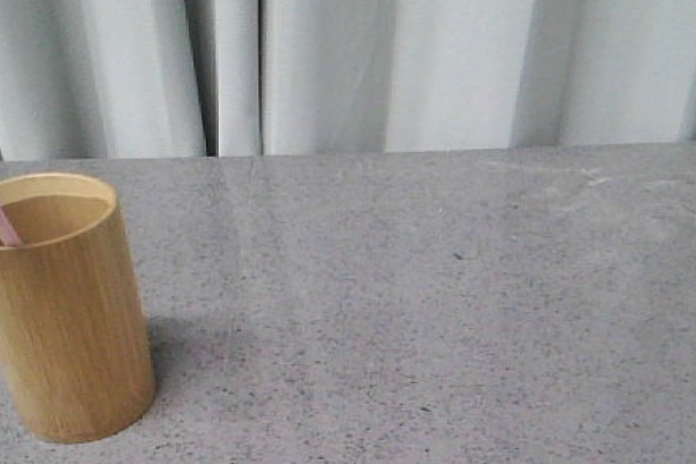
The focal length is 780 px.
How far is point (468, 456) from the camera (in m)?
0.43
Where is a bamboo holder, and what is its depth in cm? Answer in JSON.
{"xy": [54, 298], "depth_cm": 37.9}
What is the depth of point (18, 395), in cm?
42.2
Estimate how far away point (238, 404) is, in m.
0.47
